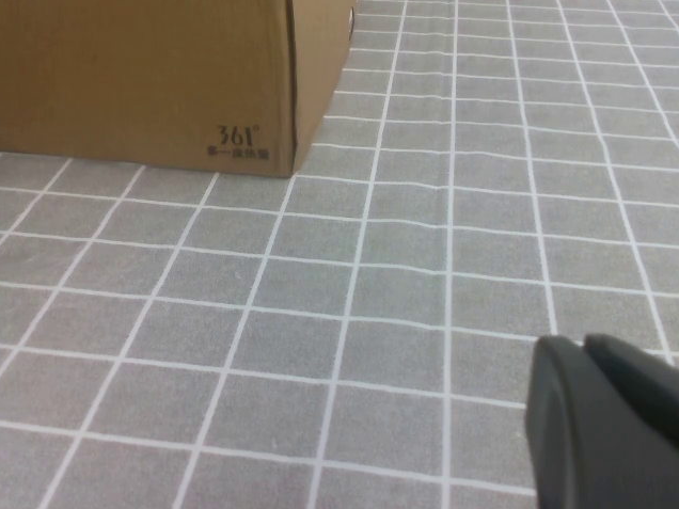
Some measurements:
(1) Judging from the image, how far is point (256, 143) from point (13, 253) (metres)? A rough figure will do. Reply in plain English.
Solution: That's roughly 0.15 m.
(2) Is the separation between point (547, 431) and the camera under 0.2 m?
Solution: yep
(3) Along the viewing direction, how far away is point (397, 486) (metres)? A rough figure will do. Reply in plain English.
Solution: Depth: 0.24 m.
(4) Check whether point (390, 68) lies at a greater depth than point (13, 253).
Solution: yep
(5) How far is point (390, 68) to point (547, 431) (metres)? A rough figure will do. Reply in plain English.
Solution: About 0.45 m.
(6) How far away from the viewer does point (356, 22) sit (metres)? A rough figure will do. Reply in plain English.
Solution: 0.59 m.
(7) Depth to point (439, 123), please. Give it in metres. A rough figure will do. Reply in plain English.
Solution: I'd estimate 0.45 m.
